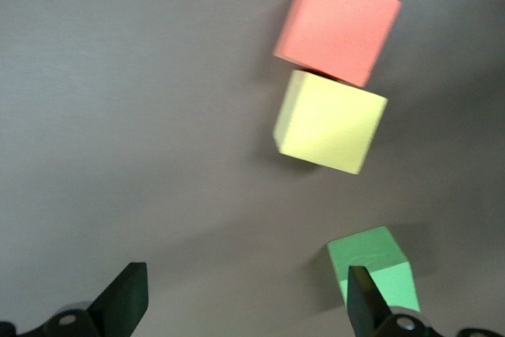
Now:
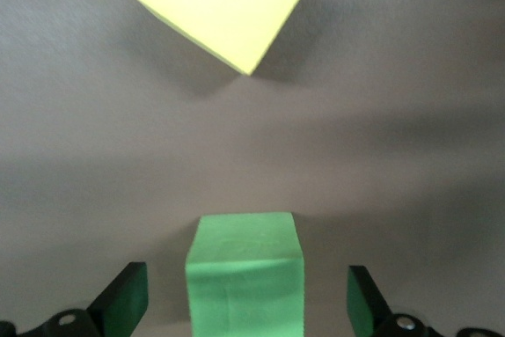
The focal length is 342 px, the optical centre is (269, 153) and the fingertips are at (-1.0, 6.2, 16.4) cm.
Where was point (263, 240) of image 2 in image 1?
[377, 253]
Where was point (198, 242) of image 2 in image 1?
[337, 264]
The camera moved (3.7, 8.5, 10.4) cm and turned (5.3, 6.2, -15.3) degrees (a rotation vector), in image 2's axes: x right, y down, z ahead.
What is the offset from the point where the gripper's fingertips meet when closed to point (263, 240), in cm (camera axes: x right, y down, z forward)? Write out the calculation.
In image 1: (377, 253)
Lens distortion: small
Without the rotation = (377, 253) rotated by (-5.3, -6.2, 15.3) degrees = (307, 306)
Parallax in y = 306 - 240 = 66 px
Pixels from centre = 306 - 153 = 153 px
Depth = (focal length * move down - pixels from centre * move ahead) / parallax = (342 * 8.5 - 153 * 10.4) / 66 = (2907 - 1591.2) / 66 = 1315.8 / 66 = 19.9 cm
Right of the camera = (x - centre x) * depth / focal length = (263 - 269) * 19.9 / 342 = -0.3 cm
Down from the camera = (y - centre y) * depth / focal length = (240 - 153) * 19.9 / 342 = 5.1 cm
From the fingertips = (right, down, depth) - fingertips = (-0.3, 5.1, 19.9) - (-1.0, 6.2, 16.4) = (0.7, -1.1, 3.5) cm
If I closed now, would that point be between the fingertips? no
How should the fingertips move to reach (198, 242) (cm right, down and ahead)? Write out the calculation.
In image 1: (337, 264)
Lens distortion: small
Without the rotation = (337, 264) rotated by (-5.3, -6.2, 15.3) degrees = (265, 308)
Parallax in x = 265 - 198 = 67 px
Pixels from centre = 265 - 269 = -4 px
Depth = (focal length * move right - pixels from centre * move ahead) / parallax = (342 * 3.7 - (-4) * 10.4) / 67 = (1265.4 - (-41.6)) / 67 = 1307 / 67 = 19.5 cm
Right of the camera = (x - centre x) * depth / focal length = (198 - 269) * 19.5 / 342 = -4.0 cm
Down from the camera = (y - centre y) * depth / focal length = (242 - 153) * 19.5 / 342 = 5.1 cm
From the fingertips = (right, down, depth) - fingertips = (-4.0, 5.1, 19.5) - (-1.0, 6.2, 16.4) = (-3.0, -1.1, 3.1) cm
If I closed now, would that point be between the fingertips? no
